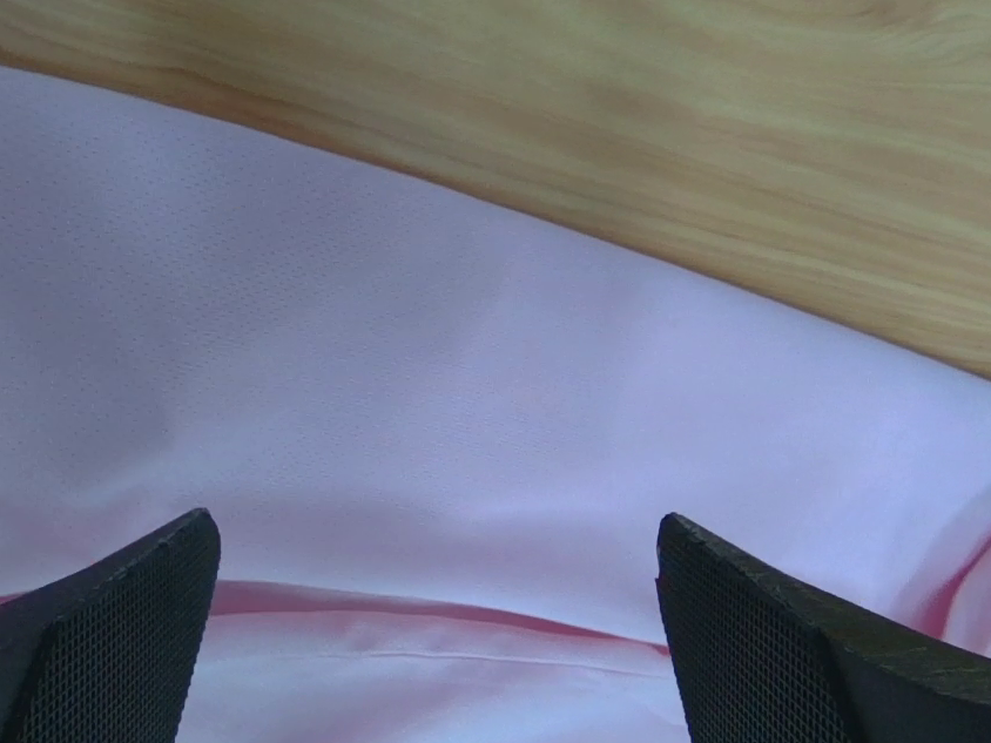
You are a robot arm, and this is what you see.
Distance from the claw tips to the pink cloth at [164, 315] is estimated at seven centimetres.
